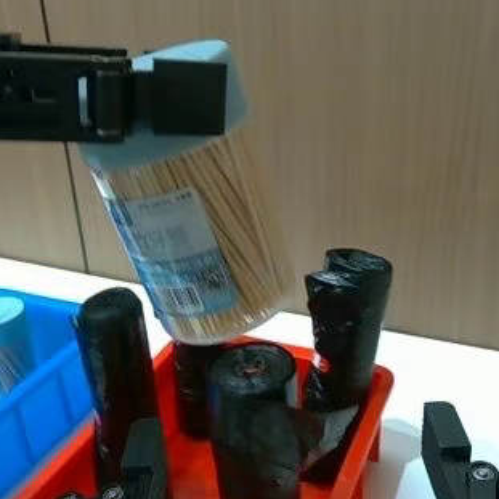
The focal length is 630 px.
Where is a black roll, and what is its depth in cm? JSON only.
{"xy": [252, 382], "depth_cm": 30.1}
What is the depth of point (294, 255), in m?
0.653
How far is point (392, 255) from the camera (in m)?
0.611
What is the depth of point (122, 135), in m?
0.141
